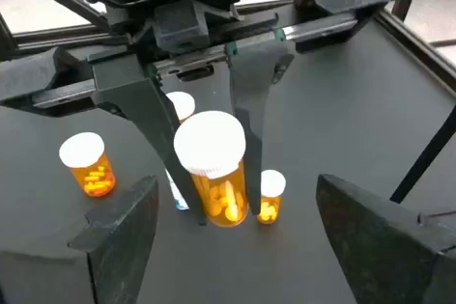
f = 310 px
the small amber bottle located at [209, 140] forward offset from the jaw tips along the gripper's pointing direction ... 8 millimetres
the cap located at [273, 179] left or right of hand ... Right
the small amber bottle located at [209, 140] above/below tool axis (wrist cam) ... 14 millimetres up
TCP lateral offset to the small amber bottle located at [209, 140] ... 10 millimetres to the left
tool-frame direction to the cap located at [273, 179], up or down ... Down
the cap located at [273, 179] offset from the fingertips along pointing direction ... 164 millimetres
